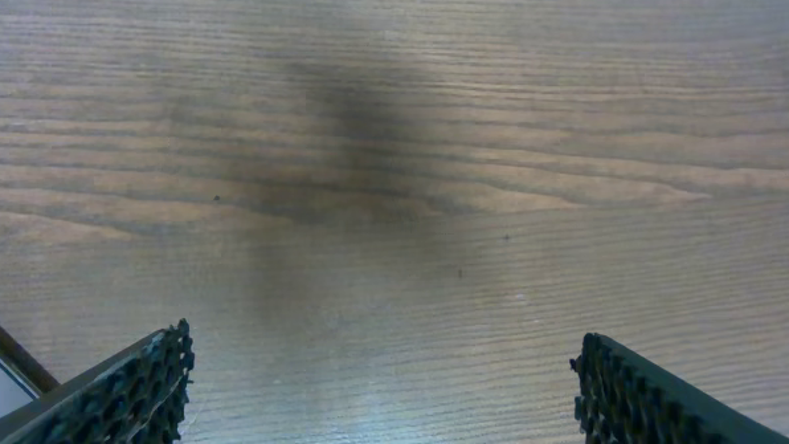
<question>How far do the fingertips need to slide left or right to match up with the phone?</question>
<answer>left 0.174 meters</answer>
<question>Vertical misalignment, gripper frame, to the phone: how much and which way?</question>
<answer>down 0.084 meters</answer>
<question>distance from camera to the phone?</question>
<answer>0.194 meters</answer>
